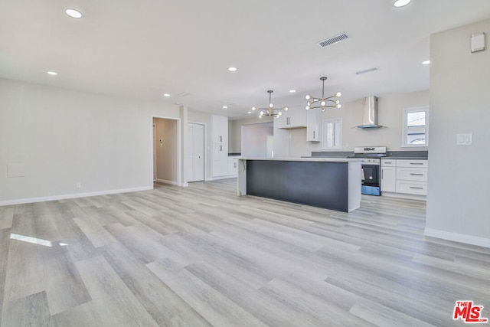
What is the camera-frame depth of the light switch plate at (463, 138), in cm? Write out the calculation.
Edges: (456, 139), (472, 139)
Physical size parallel to the image plane: about 18.9 cm
Apparent size = 472 - 456 = 16 px
Focal length: about 230 px
Depth = focal length * physical size / apparent size = 230 * 18.9 / 16 = 271.7 cm
